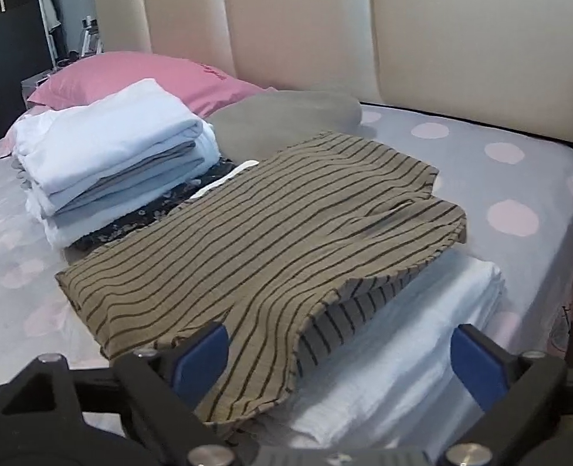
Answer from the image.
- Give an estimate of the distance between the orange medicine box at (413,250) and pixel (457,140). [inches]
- I don't see any orange medicine box in this image.
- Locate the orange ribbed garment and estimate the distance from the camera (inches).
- I can't find the orange ribbed garment in this picture.
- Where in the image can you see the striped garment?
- (261,247)
